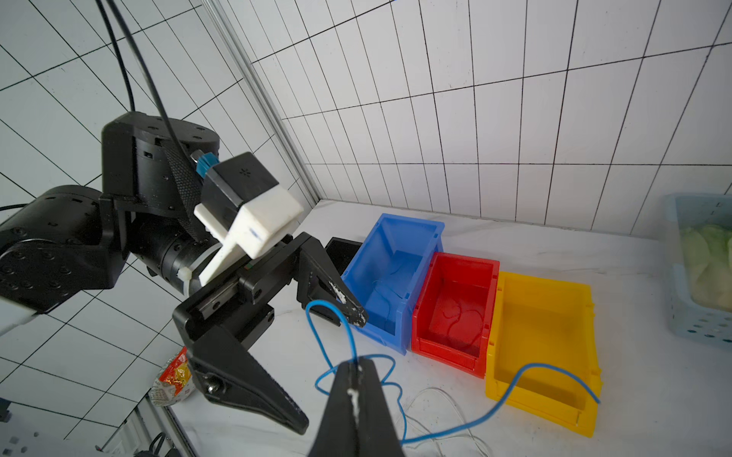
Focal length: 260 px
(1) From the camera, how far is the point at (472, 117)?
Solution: 0.512 meters
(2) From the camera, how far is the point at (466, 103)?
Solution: 0.503 meters
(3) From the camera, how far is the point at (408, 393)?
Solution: 0.444 meters
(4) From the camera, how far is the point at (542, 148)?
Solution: 0.483 meters
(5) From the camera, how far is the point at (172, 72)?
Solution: 0.614 meters
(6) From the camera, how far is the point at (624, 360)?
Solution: 0.370 meters
